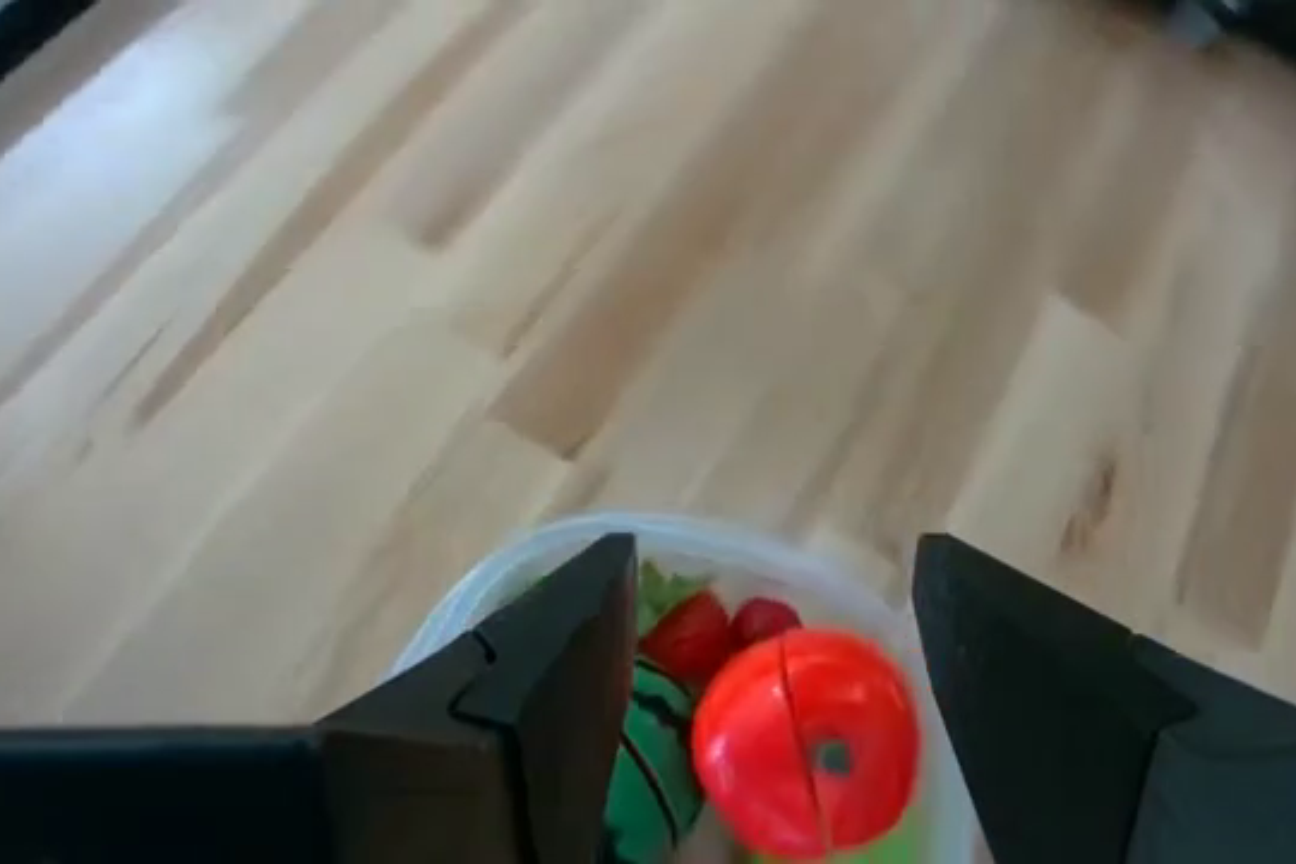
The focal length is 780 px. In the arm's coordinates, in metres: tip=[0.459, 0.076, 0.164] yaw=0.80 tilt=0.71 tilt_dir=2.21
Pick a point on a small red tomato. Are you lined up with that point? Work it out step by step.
Small red tomato: at (766, 615)
Going straight down, the gripper lands at: (696, 656)
Error right in the picture ≈ 0.022 m
Error up in the picture ≈ 0.013 m
Picture right, in the arm's axes = (cos(yaw), sin(yaw)) = (cos(0.80), sin(0.80)) = (0.697, 0.717)
Picture up, in the arm's axes = (-sin(yaw), cos(yaw)) = (-0.717, 0.697)
Move = error right × picture right + error up × picture up = 0.022 × (0.697, 0.717) + 0.013 × (-0.717, 0.697) = (0.006, 0.025) m
New position = tip + move = (0.459, 0.076) + (0.006, 0.025) = (0.465, 0.101) m
Length of the move = √(0.006² + 0.025²) = 0.026 m
Lined up (within 0.02 m)? 0.026 ≥ 0.02, so no
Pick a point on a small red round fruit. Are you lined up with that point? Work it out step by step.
Small red round fruit: at (802, 718)
Going straight down, the gripper lands at: (696, 656)
Error right in the picture ≈ 0.022 m
Error up in the picture ≈ -0.018 m
Picture right, in the arm's axes = (cos(yaw), sin(yaw)) = (cos(0.80), sin(0.80)) = (0.697, 0.717)
Picture up, in the arm's axes = (-sin(yaw), cos(yaw)) = (-0.717, 0.697)
Move = error right × picture right + error up × picture up = 0.022 × (0.697, 0.717) + (-0.018) × (-0.717, 0.697) = (0.028, 0.003) m
New position = tip + move = (0.459, 0.076) + (0.028, 0.003) = (0.487, 0.079) m
Length of the move = √(0.028² + 0.003²) = 0.028 m
Lined up (within 0.02 m)? 0.028 ≥ 0.02, so no
